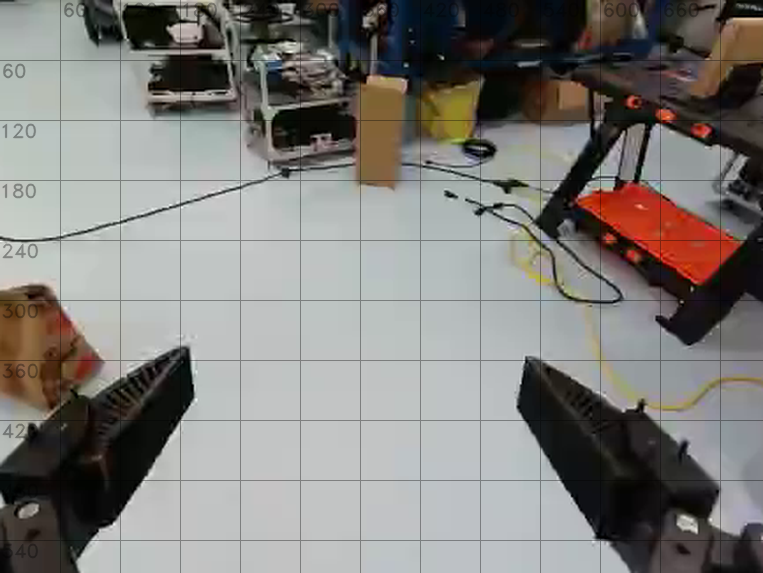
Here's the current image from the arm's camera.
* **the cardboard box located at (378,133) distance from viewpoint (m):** 1.91
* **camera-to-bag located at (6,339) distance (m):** 1.08
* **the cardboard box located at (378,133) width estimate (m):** 0.21
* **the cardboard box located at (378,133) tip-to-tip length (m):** 0.48
